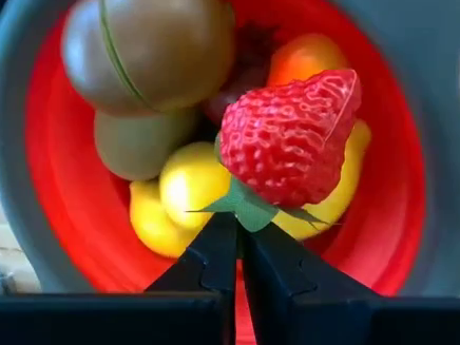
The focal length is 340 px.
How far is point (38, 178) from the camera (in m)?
0.184
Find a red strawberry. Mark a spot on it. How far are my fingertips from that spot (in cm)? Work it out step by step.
Where the fingertips would meet: at (236, 229), depth ≈ 11.0 cm
Red strawberry: at (288, 122), depth ≈ 8.2 cm
Forward = object depth − fingertip depth = 8.2 − 11.0 = -2.8 cm
Right of the fingertips ≈ 1.0 cm
Down from the fingertips ≈ -3.0 cm
Straight-line distance = √(forward² + right² + down²) = √((-2.8)² + 1.0² + (-3.0)²) = 4.2 cm
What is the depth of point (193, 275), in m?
0.064
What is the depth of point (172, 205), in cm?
15.3
